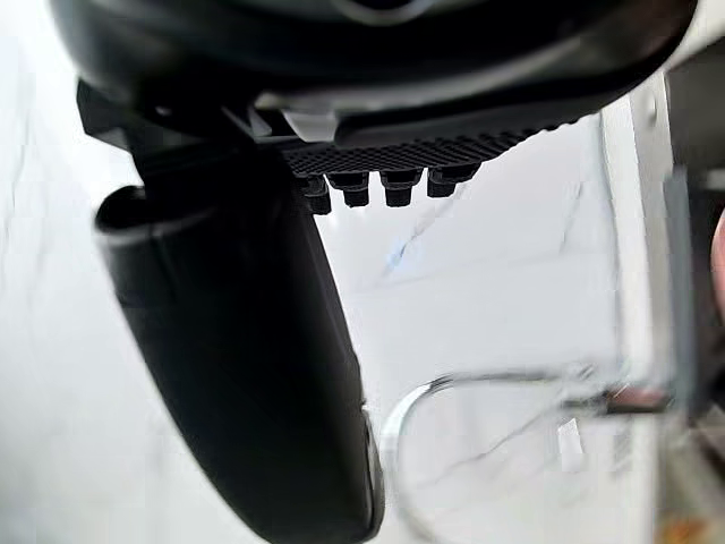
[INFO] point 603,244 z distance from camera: 0.455 meters.
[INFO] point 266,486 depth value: 0.066 meters.
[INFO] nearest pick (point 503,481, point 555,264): Point 555,264.
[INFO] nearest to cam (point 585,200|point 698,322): Point 698,322.
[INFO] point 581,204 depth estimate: 0.452 meters.
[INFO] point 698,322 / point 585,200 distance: 0.208 meters.
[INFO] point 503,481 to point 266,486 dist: 0.657 meters.
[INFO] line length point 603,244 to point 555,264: 0.062 meters.
